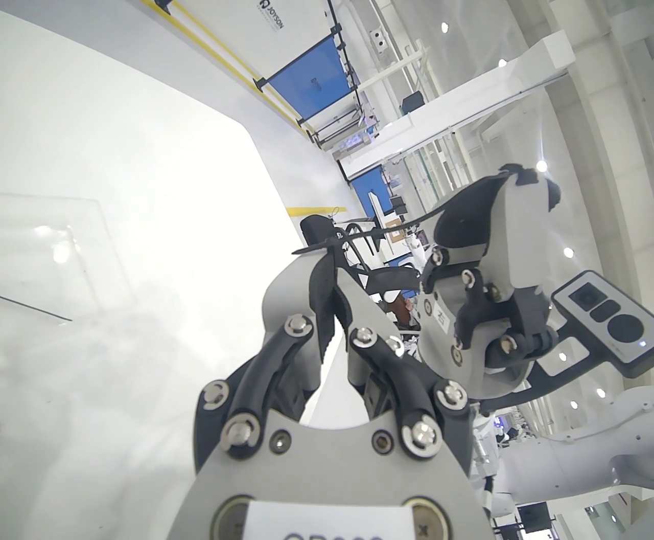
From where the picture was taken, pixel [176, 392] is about 22.4 cm away.
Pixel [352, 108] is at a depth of 401.1 cm.
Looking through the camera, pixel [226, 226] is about 38.9 cm away.
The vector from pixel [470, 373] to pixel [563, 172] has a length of 496.8 cm.
